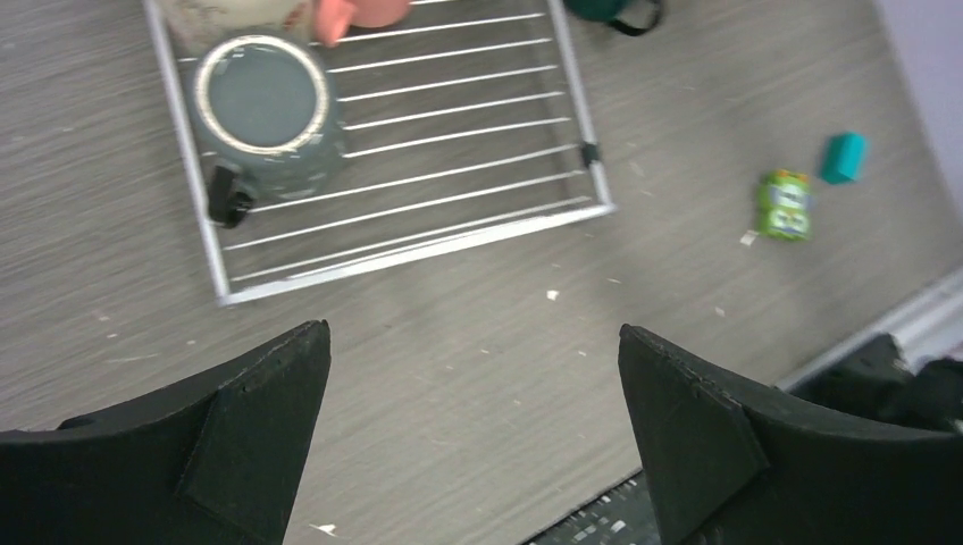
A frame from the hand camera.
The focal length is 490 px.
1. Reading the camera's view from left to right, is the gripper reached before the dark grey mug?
no
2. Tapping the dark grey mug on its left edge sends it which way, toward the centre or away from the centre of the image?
toward the centre
